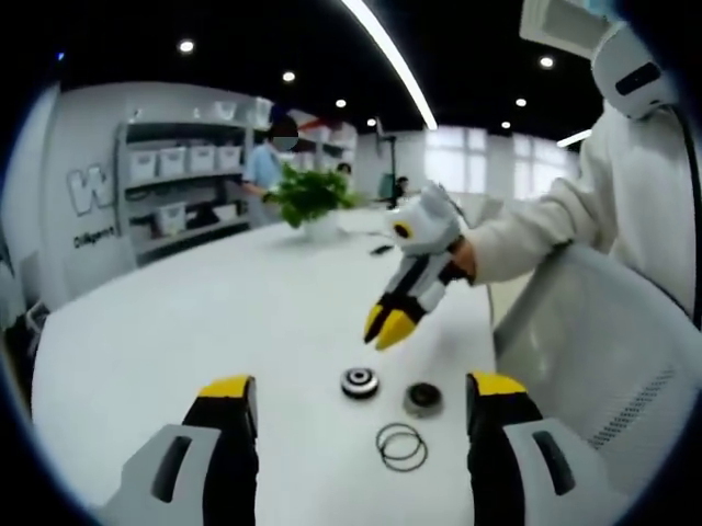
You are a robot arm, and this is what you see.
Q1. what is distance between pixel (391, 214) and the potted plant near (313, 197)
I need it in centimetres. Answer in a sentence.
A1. The segment joining pixel (391, 214) and the potted plant near (313, 197) has a length of 62.3 cm.

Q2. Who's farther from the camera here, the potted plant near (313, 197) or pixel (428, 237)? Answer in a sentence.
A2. In terms of distance to the camera, between the potted plant near (313, 197) and pixel (428, 237) the larger belongs to the potted plant near (313, 197).

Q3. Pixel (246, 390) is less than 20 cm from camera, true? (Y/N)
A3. Y

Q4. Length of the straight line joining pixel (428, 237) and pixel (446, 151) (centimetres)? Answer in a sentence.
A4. A straight line from pixel (428, 237) to pixel (446, 151) would be 483.9 cm long.

